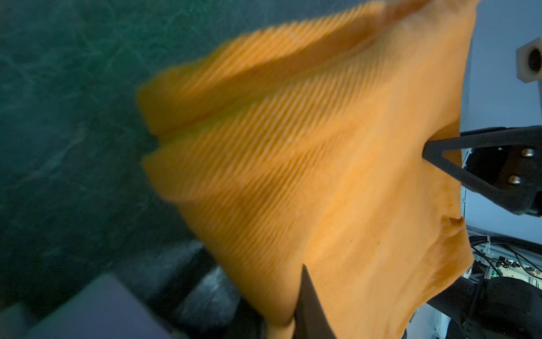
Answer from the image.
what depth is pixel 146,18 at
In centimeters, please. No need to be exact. 7cm.
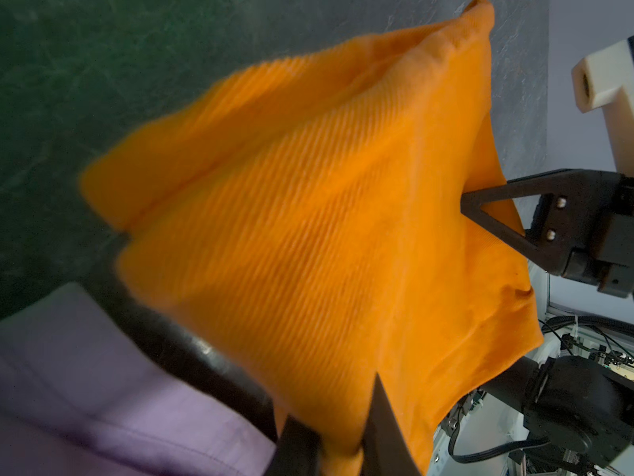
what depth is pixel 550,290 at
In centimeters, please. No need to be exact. 59cm.
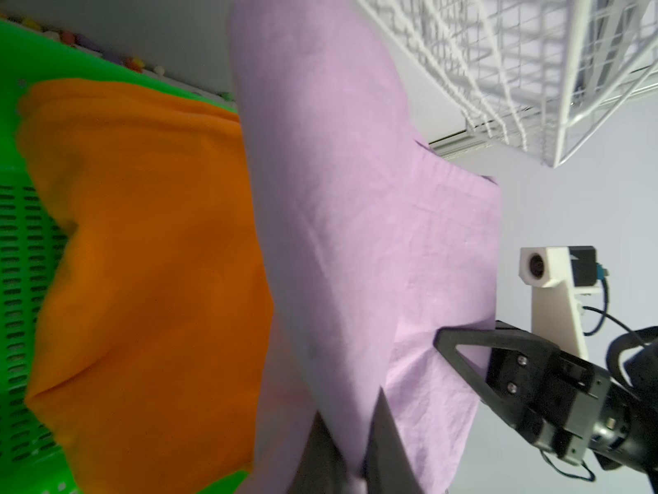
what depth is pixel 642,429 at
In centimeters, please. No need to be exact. 17cm.
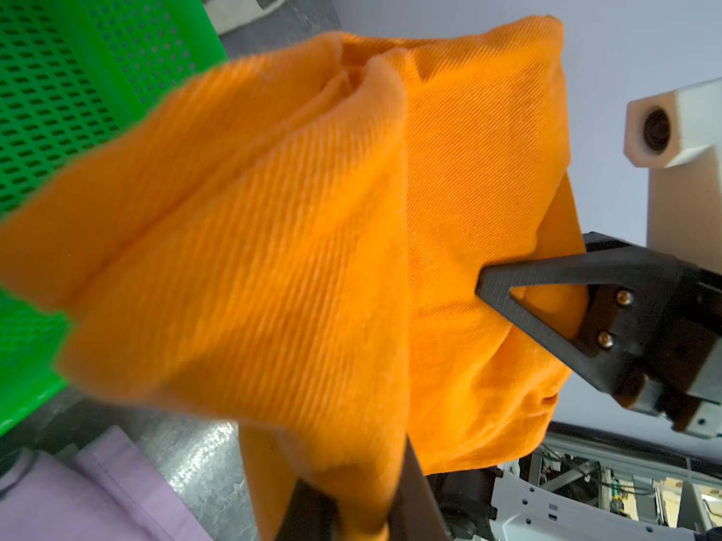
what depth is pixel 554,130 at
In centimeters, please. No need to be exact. 13cm.
